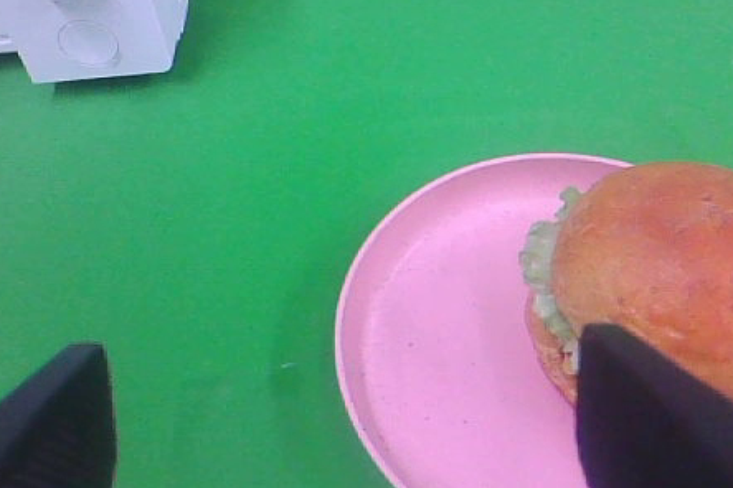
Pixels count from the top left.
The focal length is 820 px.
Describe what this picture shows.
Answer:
A burger-like sandwich with pale green lettuce sits on a round pink plate on a green surface, with two dark gripper fingers at the lower edges and part of a white object at the top left.
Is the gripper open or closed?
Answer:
The gripper is open, with its two dark fingers wide apart.
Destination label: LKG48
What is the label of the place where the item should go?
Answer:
LKG48
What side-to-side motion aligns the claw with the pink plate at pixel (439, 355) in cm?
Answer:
right by 5.5 cm
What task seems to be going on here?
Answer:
The gripper seems to be picking up a burger or placing it on a plate.
